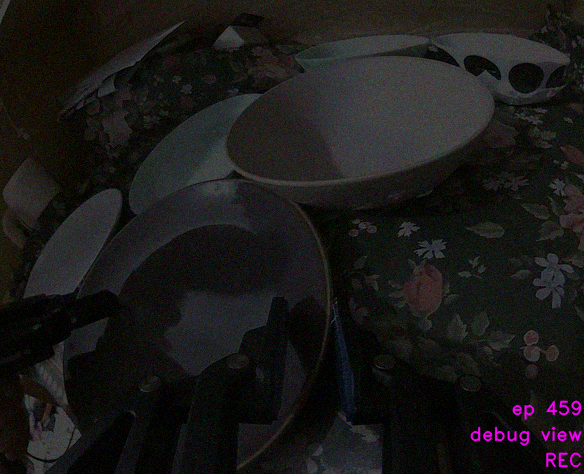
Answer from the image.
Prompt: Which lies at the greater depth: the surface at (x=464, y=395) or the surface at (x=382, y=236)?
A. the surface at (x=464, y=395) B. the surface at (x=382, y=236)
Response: B.

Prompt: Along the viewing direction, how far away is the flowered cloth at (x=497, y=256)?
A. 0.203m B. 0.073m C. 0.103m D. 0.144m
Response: C.

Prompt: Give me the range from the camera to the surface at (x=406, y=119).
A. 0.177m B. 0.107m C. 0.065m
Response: A.

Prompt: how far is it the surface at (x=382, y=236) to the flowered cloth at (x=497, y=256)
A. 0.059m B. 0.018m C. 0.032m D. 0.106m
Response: A.

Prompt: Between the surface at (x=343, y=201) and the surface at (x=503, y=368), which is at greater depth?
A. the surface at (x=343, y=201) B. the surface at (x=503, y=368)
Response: A.

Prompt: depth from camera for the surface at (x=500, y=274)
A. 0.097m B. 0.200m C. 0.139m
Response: A.

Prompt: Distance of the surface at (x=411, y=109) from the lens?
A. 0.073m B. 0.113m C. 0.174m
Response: C.

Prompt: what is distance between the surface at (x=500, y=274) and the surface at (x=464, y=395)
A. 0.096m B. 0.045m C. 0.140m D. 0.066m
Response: D.

